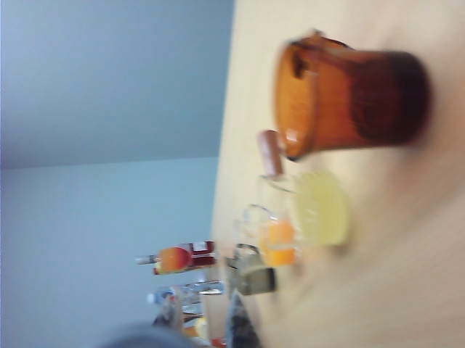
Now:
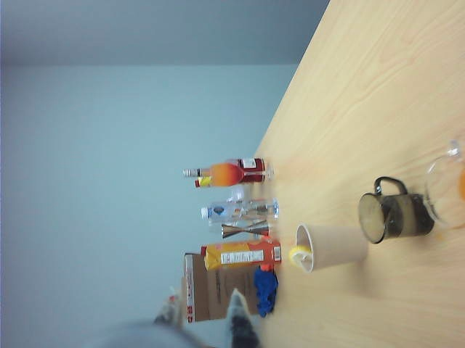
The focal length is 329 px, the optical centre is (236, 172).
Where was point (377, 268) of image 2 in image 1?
[264, 330]
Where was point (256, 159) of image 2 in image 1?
[207, 242]
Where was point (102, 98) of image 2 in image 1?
[78, 196]
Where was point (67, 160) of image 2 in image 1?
[37, 258]
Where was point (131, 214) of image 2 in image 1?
[99, 312]
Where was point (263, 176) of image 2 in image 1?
[211, 257]
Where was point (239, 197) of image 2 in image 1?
[200, 283]
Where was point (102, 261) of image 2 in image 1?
out of view
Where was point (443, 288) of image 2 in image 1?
[286, 335]
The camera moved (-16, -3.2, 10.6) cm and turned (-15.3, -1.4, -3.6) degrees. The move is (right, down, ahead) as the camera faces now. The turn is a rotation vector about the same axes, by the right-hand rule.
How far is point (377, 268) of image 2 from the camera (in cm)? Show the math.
In image 1: (264, 330)
Lens distortion: small
Without the rotation = (264, 330) rotated by (15.3, 1.4, 3.6) degrees = (263, 234)
Disparity in x = 263 − 377 = -114 px
Pixels from centre = 263 − 236 = 27 px
Depth = (focal length × move right − pixels from centre × move ahead) ÷ disparity = (329 × (-16) − 27 × 10.6) ÷ (-114) = (-5264 − 286.2) ÷ (-114) = -5550.2 ÷ (-114) = 48.7 cm
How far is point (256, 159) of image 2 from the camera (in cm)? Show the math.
In image 1: (207, 242)
Lens distortion: small
Without the rotation = (207, 242) rotated by (15.3, 1.4, 3.6) degrees = (214, 151)
Disparity in x = 214 − 256 = -42 px
Pixels from centre = 214 − 236 = -22 px
Depth = (focal length × move right − pixels from centre × move ahead) ÷ disparity = (329 × (-16) − (-22) × 10.6) ÷ (-42) = (-5264 − (-233.2)) ÷ (-42) = -5030.8 ÷ (-42) = 119.8 cm
